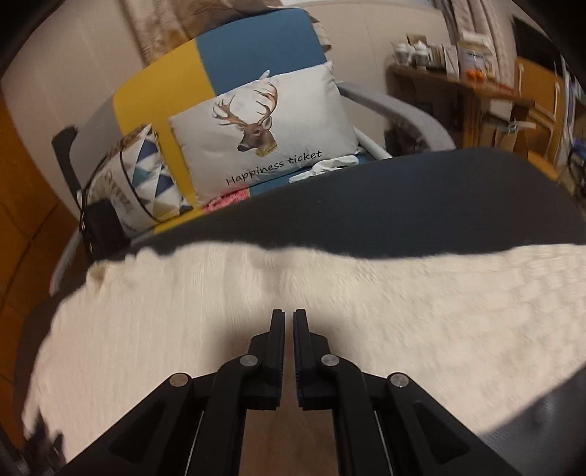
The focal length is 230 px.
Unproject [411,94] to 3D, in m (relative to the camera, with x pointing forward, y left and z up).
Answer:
(0.746, -0.584, 0.768)

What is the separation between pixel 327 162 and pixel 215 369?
0.576 metres

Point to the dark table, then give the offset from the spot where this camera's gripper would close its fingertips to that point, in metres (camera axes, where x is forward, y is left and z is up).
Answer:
[403, 204], offset (0.057, -0.105, 0.084)

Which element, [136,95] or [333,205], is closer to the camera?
[333,205]

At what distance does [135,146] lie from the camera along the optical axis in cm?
51.7

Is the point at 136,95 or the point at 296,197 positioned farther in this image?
the point at 136,95

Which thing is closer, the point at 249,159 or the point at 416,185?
the point at 416,185

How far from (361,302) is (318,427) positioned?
80 millimetres

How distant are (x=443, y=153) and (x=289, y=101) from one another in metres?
0.434

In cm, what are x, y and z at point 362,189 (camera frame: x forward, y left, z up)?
(21.4, -7.5, 6.8)

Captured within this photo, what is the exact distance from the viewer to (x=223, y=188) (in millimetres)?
610

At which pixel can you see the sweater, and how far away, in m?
(403, 310), 0.122 m

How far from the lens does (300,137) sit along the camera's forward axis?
53.8 centimetres

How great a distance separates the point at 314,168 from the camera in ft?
1.905

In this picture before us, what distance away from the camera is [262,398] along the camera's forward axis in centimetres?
6.5

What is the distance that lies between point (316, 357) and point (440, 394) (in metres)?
0.081

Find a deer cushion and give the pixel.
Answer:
[263,135]

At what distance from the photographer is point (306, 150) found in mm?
560

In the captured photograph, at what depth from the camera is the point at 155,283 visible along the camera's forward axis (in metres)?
0.199

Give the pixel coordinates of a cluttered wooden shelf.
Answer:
(458,73)

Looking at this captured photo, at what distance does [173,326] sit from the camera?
0.166 meters
